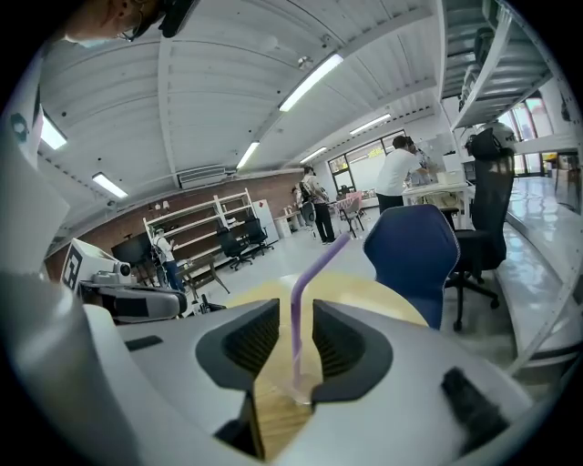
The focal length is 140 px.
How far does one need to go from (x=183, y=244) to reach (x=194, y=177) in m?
1.824

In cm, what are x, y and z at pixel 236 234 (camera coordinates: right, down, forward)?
(-187.4, 9.2, 423.6)

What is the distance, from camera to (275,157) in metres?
4.486

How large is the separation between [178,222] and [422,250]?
4.942 metres

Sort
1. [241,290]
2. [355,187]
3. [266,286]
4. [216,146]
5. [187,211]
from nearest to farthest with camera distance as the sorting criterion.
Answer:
1. [266,286]
2. [241,290]
3. [216,146]
4. [187,211]
5. [355,187]

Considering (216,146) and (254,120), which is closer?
(254,120)

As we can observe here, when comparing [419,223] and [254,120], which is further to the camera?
[254,120]

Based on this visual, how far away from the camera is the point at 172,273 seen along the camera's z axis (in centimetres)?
229.7

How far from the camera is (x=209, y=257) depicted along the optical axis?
204.1 centimetres

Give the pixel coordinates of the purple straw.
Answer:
[299, 284]

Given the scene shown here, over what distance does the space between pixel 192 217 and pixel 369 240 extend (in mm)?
4604

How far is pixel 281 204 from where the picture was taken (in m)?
5.399

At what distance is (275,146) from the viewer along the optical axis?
3682mm

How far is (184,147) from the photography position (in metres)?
2.143

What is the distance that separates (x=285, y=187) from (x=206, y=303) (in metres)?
5.632

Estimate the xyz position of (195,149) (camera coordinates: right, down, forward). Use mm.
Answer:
(-2205, -1826, 2400)

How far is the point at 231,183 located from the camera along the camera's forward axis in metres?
4.368

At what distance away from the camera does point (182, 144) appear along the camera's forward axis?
201.4 cm
